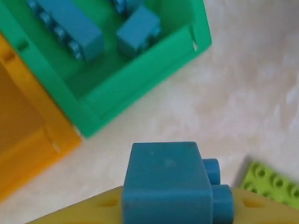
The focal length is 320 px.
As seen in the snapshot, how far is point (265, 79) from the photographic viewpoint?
0.277 metres

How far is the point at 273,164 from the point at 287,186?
21mm

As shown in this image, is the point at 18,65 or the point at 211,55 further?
the point at 211,55

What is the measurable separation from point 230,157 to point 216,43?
10.0 cm

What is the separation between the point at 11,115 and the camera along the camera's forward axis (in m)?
0.253

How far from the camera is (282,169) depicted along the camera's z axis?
26.1 cm

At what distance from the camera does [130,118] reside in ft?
0.858

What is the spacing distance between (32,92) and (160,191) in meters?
0.145

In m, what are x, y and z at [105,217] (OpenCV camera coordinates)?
(-0.010, 0.024, 0.076)

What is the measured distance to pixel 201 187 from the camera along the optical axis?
71 mm

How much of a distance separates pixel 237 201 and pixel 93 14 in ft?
0.755

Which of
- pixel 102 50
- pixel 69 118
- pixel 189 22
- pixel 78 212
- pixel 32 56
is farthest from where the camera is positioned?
pixel 102 50

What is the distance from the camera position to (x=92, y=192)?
0.249 metres

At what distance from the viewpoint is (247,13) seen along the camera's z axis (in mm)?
289

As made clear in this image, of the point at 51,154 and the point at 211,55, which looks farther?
the point at 211,55

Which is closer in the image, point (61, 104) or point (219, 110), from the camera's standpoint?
point (61, 104)

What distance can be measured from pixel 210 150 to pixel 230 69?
74 mm

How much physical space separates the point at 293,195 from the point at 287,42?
0.137 metres

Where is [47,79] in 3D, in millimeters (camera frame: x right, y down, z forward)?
(-58, -19, 189)

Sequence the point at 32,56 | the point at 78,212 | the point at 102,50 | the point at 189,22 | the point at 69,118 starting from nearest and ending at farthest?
the point at 78,212 → the point at 32,56 → the point at 69,118 → the point at 189,22 → the point at 102,50

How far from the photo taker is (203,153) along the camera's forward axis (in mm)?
260

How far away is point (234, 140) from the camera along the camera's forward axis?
0.865 ft

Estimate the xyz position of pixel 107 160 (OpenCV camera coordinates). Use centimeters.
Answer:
(-3.1, 3.7, 25.4)
